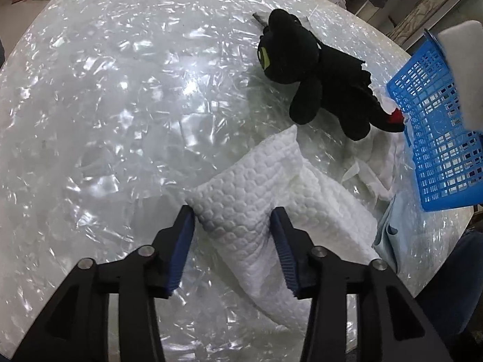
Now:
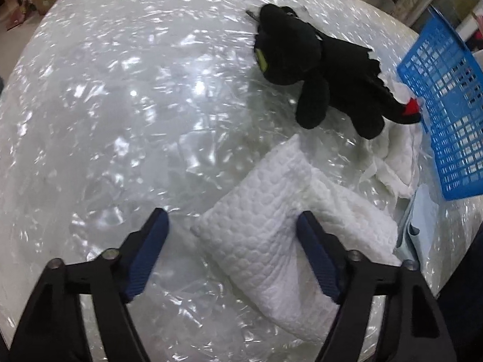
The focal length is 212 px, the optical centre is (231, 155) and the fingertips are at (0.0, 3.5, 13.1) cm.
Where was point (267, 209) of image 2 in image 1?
[259, 189]
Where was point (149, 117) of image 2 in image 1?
[155, 96]
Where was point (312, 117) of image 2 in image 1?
[305, 115]
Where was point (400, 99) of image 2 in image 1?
[386, 110]
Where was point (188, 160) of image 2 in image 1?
[188, 138]
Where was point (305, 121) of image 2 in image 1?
[297, 118]
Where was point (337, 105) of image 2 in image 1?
[328, 107]
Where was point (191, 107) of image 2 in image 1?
[195, 92]
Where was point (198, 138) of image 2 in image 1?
[199, 120]
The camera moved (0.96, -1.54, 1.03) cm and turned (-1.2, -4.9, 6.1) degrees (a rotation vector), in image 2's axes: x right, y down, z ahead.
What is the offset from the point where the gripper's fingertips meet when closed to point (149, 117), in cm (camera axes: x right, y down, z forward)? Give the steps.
Same point in image 1: (155, 96)
Lens distortion: small
Without the rotation = (155, 96) rotated by (1.2, 4.9, -6.1) degrees = (169, 100)
Shift in x = 169 − 149 = 20 px
Pixels from centre = 169 − 231 = -62 px
Depth = (focal length × move right − pixels from centre × move ahead) / shift = (212 × 0.96 − (-62) × 1.03) / 20 = (203.52 − (-63.86)) / 20 = 267.38 / 20 = 13.4 cm
Right of the camera ≈ -5.5 cm
Down from the camera ≈ -2.5 cm
Offset = (right, down, depth) − fingertips = (-5.5, -2.5, 13.4) − (0.0, 3.5, 13.1) = (-5.5, -6.0, 0.3) cm
If I closed now, would that point be between the fingertips? no
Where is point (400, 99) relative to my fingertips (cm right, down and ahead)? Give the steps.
Same point in image 1: (386, 110)
Lens distortion: too large to triangulate
Estimated depth ≈ 16.7 cm
Right of the camera ≈ 18.1 cm
Down from the camera ≈ -5.9 cm
Offset = (right, down, depth) − fingertips = (18.1, -5.9, 16.7) − (0.0, 3.5, 13.1) = (18.1, -9.4, 3.6) cm
If I closed now, would that point be between the fingertips? no
